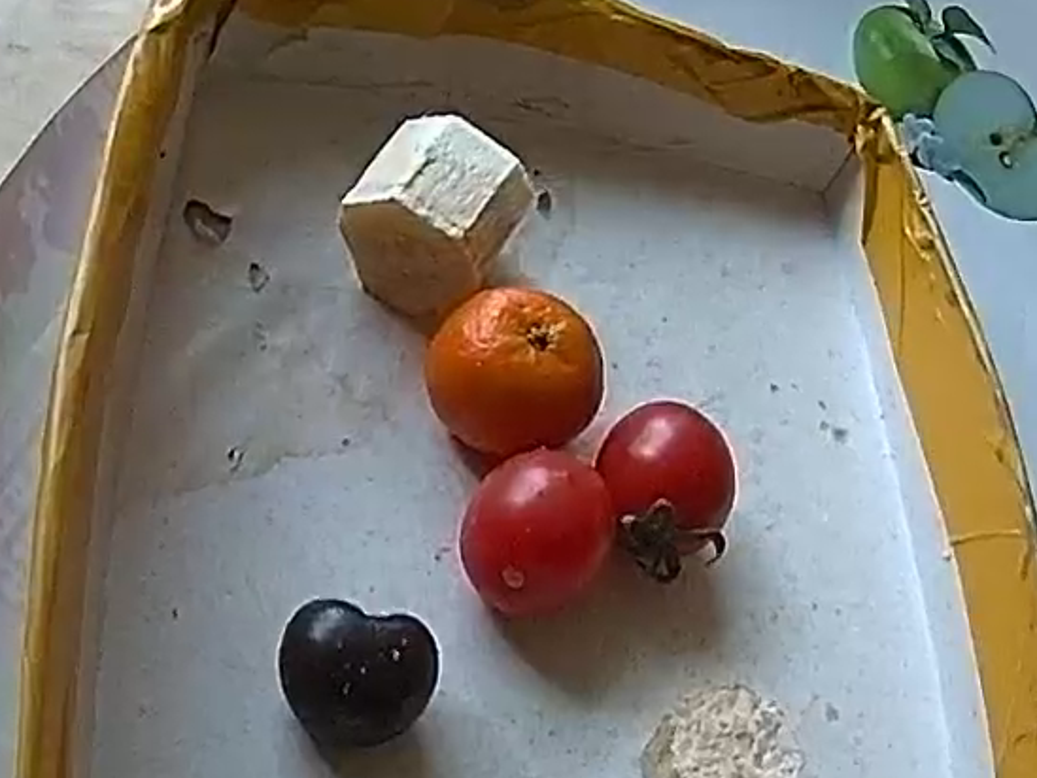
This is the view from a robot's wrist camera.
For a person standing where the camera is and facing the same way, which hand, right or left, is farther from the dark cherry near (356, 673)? right
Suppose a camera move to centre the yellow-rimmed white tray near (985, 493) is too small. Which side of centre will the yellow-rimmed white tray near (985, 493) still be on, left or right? right
